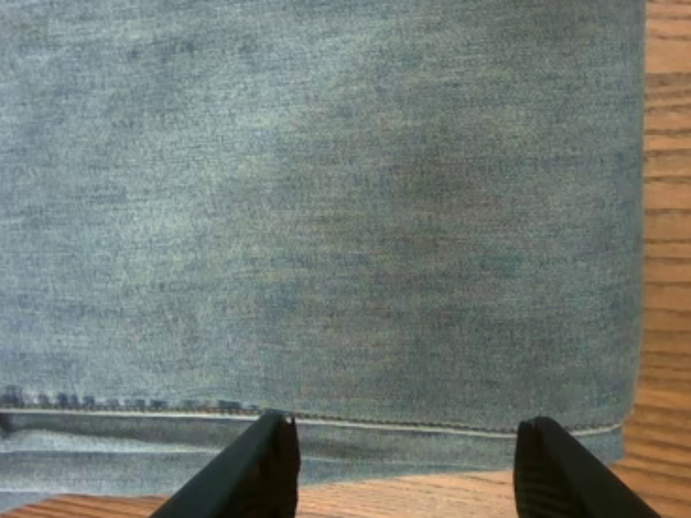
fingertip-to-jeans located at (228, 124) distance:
6.2 inches.
